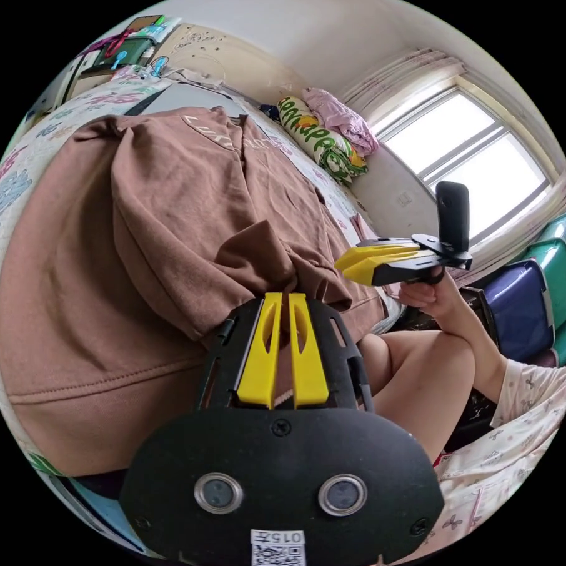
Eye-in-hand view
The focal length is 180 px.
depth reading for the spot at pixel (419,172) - 48.6 in
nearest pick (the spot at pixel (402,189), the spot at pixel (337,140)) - the spot at pixel (337,140)
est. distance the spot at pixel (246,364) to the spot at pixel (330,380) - 1.5 in
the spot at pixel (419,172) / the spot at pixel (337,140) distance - 37.9 in
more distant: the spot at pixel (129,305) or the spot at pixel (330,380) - the spot at pixel (129,305)
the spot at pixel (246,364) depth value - 2.9 in
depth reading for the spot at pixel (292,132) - 48.6 in
